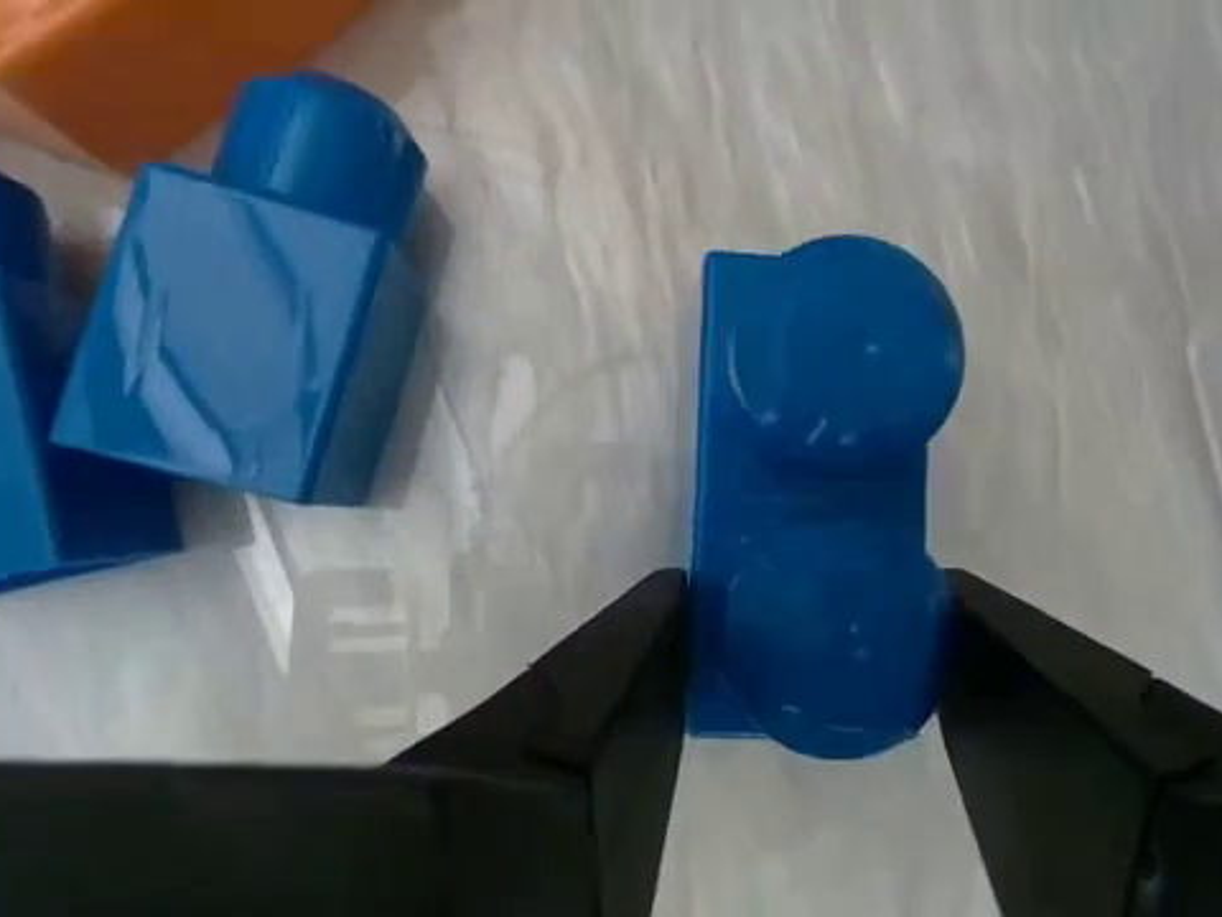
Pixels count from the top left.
The width across the blue two-stud block seen at (815, 497) works out to 2.8cm.
End to end, the blue two-stud block seen at (815, 497) spans about 5.4cm.
Measured from the camera, the blue two-stud block seen at (815, 497) is 9.8cm away.
